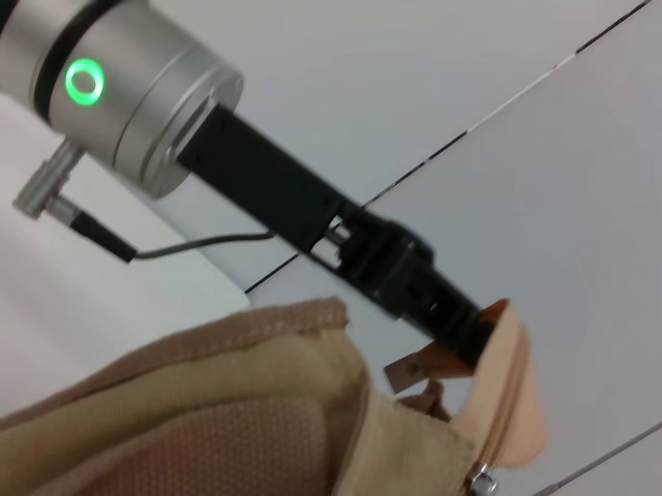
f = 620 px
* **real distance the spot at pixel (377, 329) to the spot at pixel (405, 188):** 15.5 cm
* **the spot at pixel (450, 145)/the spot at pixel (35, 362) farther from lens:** the spot at pixel (450, 145)
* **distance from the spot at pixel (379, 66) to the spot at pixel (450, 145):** 11.1 cm
